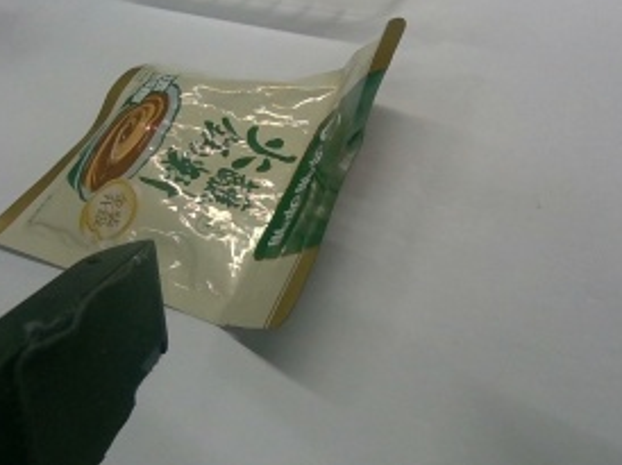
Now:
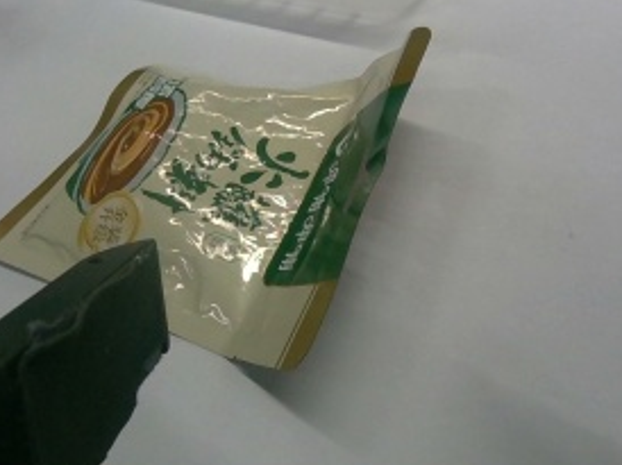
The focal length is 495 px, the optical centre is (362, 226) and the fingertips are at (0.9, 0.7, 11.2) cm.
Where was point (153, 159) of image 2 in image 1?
[149, 149]
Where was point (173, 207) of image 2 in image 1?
[168, 192]
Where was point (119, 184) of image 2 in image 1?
[117, 173]
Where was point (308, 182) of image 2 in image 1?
[295, 166]
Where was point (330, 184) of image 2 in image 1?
[315, 166]
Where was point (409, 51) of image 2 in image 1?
[385, 40]
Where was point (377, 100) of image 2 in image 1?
[357, 87]
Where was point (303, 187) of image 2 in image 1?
[290, 170]
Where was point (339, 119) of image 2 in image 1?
[323, 107]
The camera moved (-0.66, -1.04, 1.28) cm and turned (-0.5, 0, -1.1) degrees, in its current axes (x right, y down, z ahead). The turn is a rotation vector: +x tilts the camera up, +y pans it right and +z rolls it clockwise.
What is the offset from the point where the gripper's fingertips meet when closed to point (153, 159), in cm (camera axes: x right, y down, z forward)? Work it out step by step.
In image 1: (149, 149)
Lens distortion: small
Without the rotation = (149, 149) rotated by (0.5, 0, 1.1) degrees = (150, 140)
Shift in y = 140 − 159 = -19 px
Pixels from centre = 140 − 226 = -86 px
Depth = (focal length × move down − pixels from centre × move ahead) / shift = (495 × (-1.04) − (-86) × 1.28) / (-19) = (-514.8 − (-110.08)) / (-19) = -404.72 / (-19) = 21.3 cm
Right of the camera = (x − centre x) × depth / focal length = (153 − 362) × 21.3 / 495 = -9.0 cm
Down from the camera = (y − centre y) × depth / focal length = (159 − 226) × 21.3 / 495 = -2.9 cm
From the fingertips = (right, down, depth) − fingertips = (-9.0, -2.9, 21.3) − (0.9, 0.7, 11.2) = (-9.9, -3.6, 10.1) cm
Between the fingers? no
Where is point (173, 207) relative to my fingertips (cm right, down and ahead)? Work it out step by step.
In image 1: (168, 192)
Lens distortion: small
Without the rotation = (168, 192) rotated by (0.5, 0, 1.1) degrees = (169, 184)
Shift in y = 184 − 207 = -23 px
Pixels from centre = 184 − 226 = -42 px
Depth = (focal length × move down − pixels from centre × move ahead) / shift = (495 × (-1.04) − (-42) × 1.28) / (-23) = (-514.8 − (-53.76)) / (-23) = -461.04 / (-23) = 20.0 cm
Right of the camera = (x − centre x) × depth / focal length = (173 − 362) × 20.0 / 495 = -7.6 cm
Down from the camera = (y − centre y) × depth / focal length = (207 − 226) × 20.0 / 495 = -0.8 cm
From the fingertips = (right, down, depth) − fingertips = (-7.6, -0.8, 20.0) − (0.9, 0.7, 11.2) = (-8.5, -1.5, 8.8) cm
Between the fingers? no
